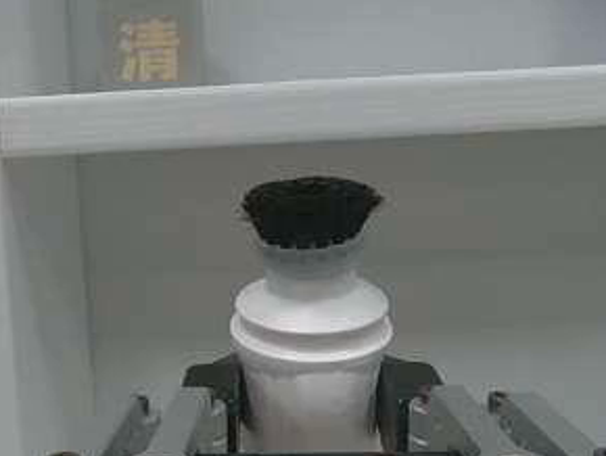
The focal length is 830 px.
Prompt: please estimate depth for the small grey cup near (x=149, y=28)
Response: 0.263 m

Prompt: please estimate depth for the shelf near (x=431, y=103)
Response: 0.231 m

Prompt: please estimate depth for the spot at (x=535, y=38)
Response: 0.308 m

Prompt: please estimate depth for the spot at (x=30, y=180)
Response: 0.246 m

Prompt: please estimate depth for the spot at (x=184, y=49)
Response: 0.262 m

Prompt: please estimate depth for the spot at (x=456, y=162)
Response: 0.314 m

